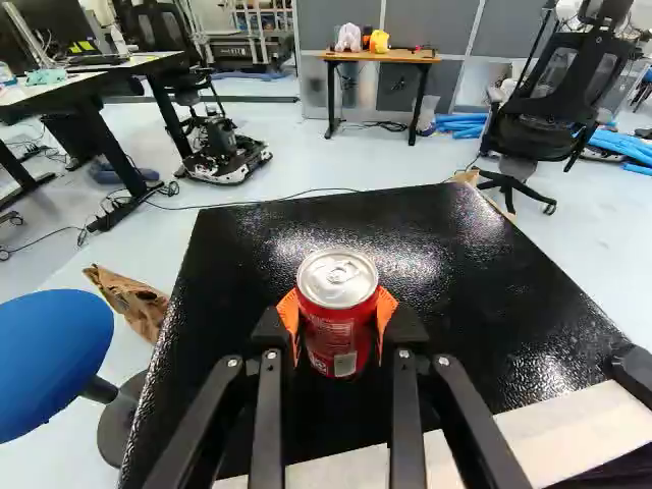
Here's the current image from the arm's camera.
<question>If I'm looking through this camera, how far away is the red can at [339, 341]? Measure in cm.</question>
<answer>Approximately 17.2 centimetres.</answer>
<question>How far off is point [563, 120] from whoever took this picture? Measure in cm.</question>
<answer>Point [563, 120] sits about 129.9 centimetres away.</answer>
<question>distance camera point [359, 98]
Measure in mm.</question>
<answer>Depth: 2637 millimetres.</answer>
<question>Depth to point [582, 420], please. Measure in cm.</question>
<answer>Maybe 18.9 centimetres.</answer>
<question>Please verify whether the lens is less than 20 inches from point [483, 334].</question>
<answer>Yes.</answer>
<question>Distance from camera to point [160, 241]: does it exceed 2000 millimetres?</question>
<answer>No.</answer>
